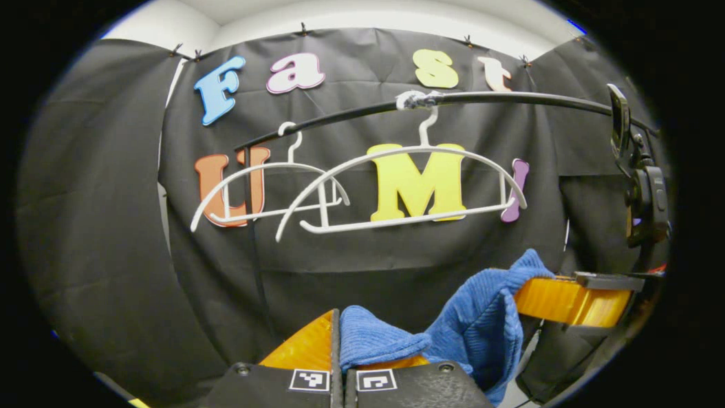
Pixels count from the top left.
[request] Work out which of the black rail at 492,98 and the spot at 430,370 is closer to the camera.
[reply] The spot at 430,370
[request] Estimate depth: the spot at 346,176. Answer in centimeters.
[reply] 65 centimeters
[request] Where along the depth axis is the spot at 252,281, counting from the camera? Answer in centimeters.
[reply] 64 centimeters
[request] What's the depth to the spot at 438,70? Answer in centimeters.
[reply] 64 centimeters
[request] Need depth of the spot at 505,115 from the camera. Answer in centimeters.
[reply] 65 centimeters
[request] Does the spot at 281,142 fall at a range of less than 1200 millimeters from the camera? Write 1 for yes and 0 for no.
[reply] 1
